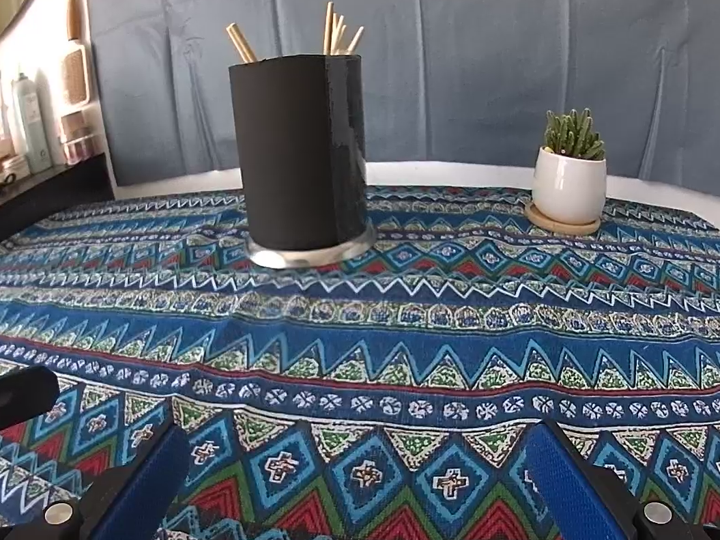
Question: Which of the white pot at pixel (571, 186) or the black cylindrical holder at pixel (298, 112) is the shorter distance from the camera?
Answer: The black cylindrical holder.

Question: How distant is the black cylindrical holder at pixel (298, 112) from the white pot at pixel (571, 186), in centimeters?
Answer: 26 centimeters.

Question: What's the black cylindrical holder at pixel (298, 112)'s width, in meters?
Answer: 0.10 meters.

